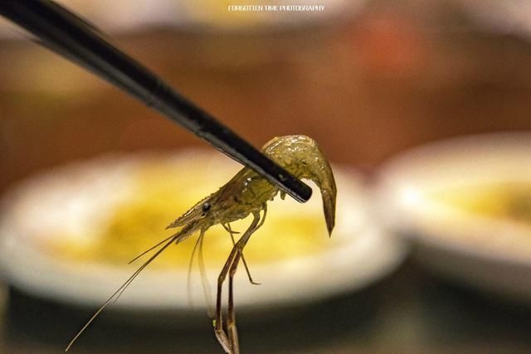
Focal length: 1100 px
**Question:** Which object, pixel column 241, row 197 or pixel column 150, row 88, has more distance to the camera?
**Answer:** pixel column 241, row 197

**Question:** Pixel column 236, row 206 is how far from the camera, in cm?
**Answer:** approx. 27.7 cm

**Question:** Straight-line distance, the shrimp body at column 264, row 191 to pixel column 150, row 88, in cm?
**Answer:** approx. 6.8 cm

**Question:** From where this photo was taken, how far away is the shrimp body at column 264, row 191, in cm?
**Answer:** approx. 27.0 cm

**Question:** the depth at pixel column 250, row 225, in cm?
**Answer:** approx. 28.8 cm

